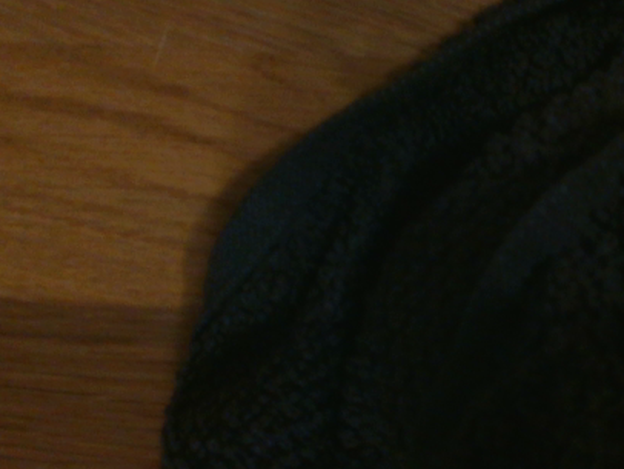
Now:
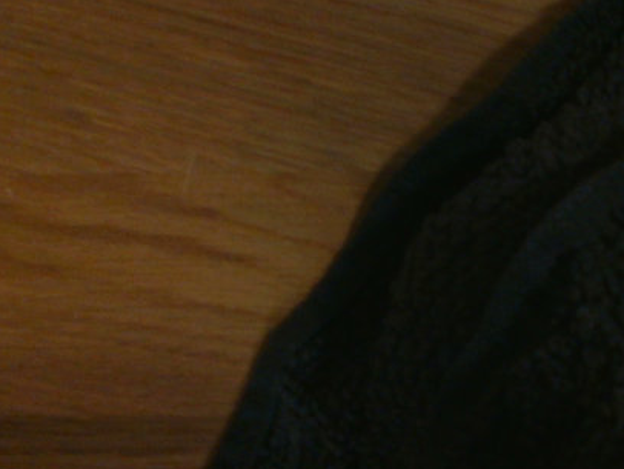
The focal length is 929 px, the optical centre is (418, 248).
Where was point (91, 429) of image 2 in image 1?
[33, 312]
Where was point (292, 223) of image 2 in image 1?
[266, 107]
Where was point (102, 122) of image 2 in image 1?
out of view
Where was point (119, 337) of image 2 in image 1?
[71, 217]
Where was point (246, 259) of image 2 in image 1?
[214, 142]
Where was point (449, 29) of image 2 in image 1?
out of view
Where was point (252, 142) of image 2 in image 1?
[231, 19]
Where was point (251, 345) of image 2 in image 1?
[211, 233]
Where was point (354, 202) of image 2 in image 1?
[335, 88]
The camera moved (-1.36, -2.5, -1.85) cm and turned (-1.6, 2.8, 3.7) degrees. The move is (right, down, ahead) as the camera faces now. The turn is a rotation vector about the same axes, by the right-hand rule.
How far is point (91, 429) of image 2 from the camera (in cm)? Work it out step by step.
Same point in image 1: (33, 312)
Lens distortion: small
Corrected for the turn = (33, 312) rotated by (1.6, -2.8, -3.7) degrees = (-16, 314)
Shift in y = 314 - 429 = -115 px
Pixels from centre = 314 - 248 = 66 px
Depth = (focal length * move down - pixels from centre * move ahead) / shift = (929 * (-2.5) - 66 * (-1.85)) / (-115) = (-2322.5 - (-122.1)) / (-115) = -2200.4 / (-115) = 19.1 cm
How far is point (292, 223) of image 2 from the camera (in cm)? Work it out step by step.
Same point in image 1: (266, 107)
Lens distortion: small
Corrected for the turn = (266, 107) rotated by (1.6, -2.8, -3.7) degrees = (208, 91)
Shift in y = 91 - 223 = -132 px
Pixels from centre = 91 - 248 = -157 px
Depth = (focal length * move down - pixels from centre * move ahead) / shift = (929 * (-2.5) - (-157) * (-1.85)) / (-132) = (-2322.5 - 290.45) / (-132) = -2612.95 / (-132) = 19.8 cm
